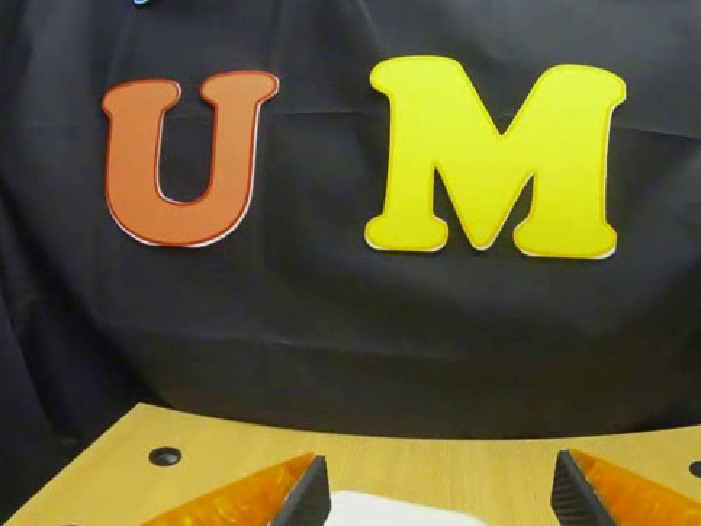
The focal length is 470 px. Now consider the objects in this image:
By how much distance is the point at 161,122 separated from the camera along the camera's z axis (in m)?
0.66

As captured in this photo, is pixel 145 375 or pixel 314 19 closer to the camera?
pixel 314 19

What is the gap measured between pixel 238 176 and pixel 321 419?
0.45m

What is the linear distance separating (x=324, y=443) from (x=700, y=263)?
0.68 meters

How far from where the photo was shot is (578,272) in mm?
586

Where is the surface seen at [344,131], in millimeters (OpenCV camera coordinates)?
(-14, -203, 610)

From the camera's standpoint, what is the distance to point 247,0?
0.59 meters

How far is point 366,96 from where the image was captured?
0.59 m

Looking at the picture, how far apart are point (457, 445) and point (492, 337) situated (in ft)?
0.74

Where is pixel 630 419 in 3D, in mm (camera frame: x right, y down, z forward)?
(464, 312, 638)

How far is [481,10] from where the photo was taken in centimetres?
52.5

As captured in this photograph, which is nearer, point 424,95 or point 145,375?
point 424,95

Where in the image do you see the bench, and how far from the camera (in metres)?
[456,462], 0.648 metres

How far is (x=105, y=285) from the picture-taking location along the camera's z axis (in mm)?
732

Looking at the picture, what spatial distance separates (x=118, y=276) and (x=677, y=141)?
91.2cm

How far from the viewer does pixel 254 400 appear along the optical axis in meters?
0.73

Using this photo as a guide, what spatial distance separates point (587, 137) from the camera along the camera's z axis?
0.54 metres

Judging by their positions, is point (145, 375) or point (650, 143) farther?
point (145, 375)
